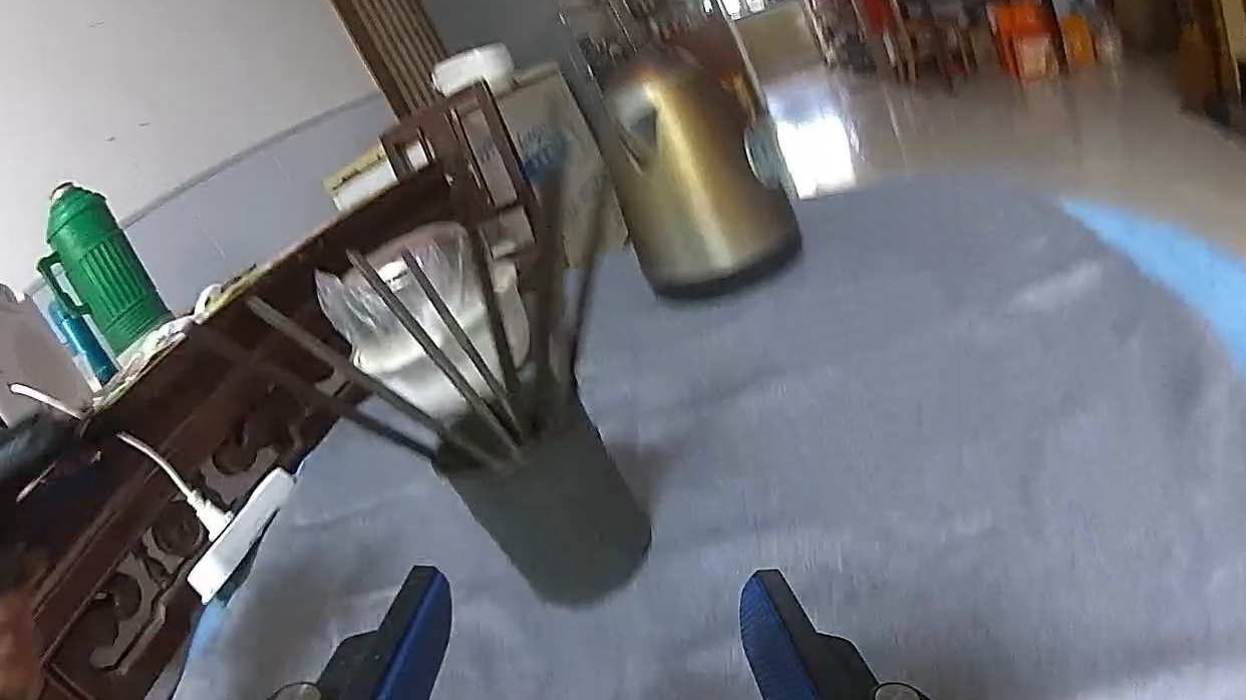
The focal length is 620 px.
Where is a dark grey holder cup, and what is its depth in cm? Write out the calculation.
Position in the image: (564, 514)
Endpoints: (493, 539), (615, 466)
Apparent size = sqrt((615 - 493)^2 + (539 - 466)^2) = 142 px
Physical size ≈ 6.9 cm
Depth = focal length * physical size / apparent size = 620 * 6.9 / 142 = 30.1 cm
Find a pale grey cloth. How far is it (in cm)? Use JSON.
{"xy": [998, 460], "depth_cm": 25.6}
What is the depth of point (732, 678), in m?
0.240
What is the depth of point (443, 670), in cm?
31.4
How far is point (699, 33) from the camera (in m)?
3.754
